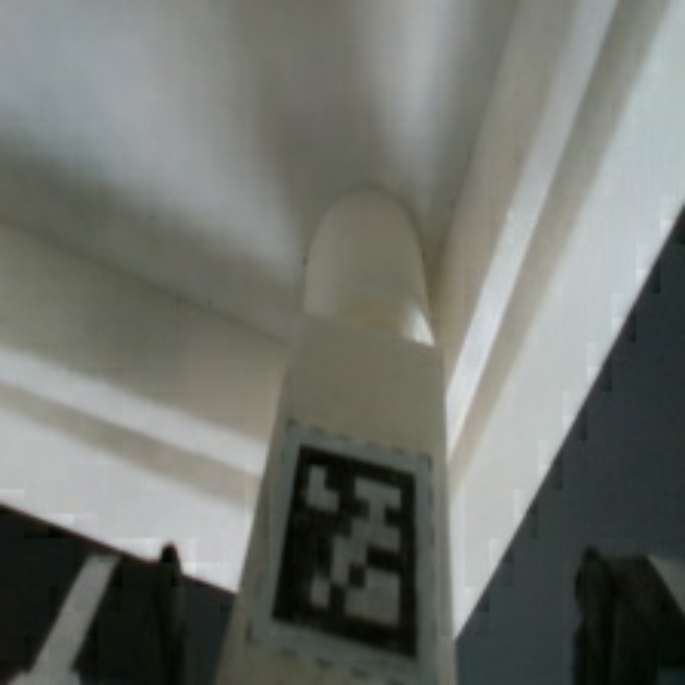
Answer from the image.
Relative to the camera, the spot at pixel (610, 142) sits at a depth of 100 millimeters.
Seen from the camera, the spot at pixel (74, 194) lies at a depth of 129 millimeters.
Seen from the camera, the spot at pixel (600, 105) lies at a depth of 99 millimeters.
